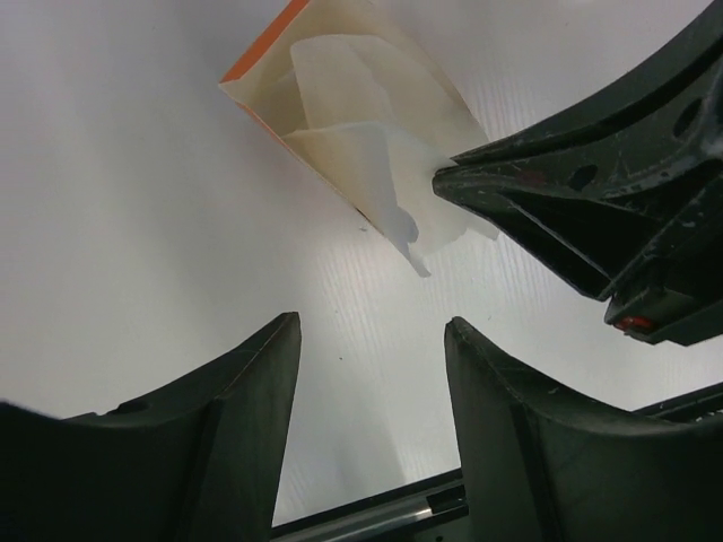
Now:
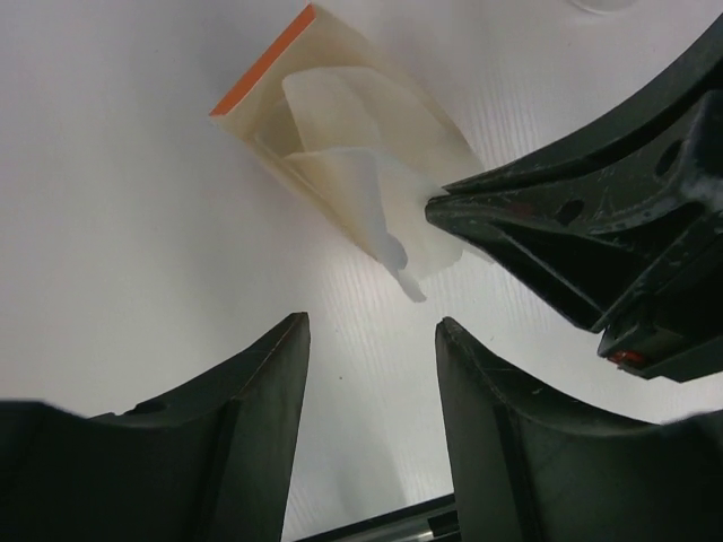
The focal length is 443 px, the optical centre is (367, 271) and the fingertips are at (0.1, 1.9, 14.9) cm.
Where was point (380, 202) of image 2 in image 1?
[390, 175]
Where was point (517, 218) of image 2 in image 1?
[528, 186]
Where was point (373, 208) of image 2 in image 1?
[380, 183]
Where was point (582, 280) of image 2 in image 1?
[591, 248]
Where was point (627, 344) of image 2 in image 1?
[635, 310]
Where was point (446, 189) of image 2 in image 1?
[455, 159]
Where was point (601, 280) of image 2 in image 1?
[611, 246]
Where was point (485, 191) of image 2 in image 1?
[494, 160]
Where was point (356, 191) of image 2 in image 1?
[364, 166]
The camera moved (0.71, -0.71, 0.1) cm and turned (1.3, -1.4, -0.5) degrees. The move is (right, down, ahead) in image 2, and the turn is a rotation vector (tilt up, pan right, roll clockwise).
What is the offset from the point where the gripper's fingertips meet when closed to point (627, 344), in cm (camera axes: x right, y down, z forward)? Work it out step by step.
Same point in image 1: (635, 310)
Lens distortion: small
Without the rotation = (635, 310) rotated by (-1.3, 1.4, 0.5) degrees = (650, 323)
Disparity in x = 650 − 627 = 23 px
Pixels from centre = 650 − 367 = 283 px
Depth = (focal length × move right − pixels from centre × move ahead) / disparity = (443 × 0.71 − 283 × 0.1) / 23 = (314.53 − 28.3) / 23 = 286.23 / 23 = 12.4 cm
Right of the camera = (x − centre x) × depth / focal length = (627 − 367) × 12.4 / 443 = 7.3 cm
Down from the camera = (y − centre y) × depth / focal length = (344 − 271) × 12.4 / 443 = 2.0 cm
Offset = (right, down, depth) − fingertips = (7.3, 2.0, 12.4) − (0.1, 1.9, 14.9) = (7.2, 0.1, -2.5) cm
Between the fingers? no
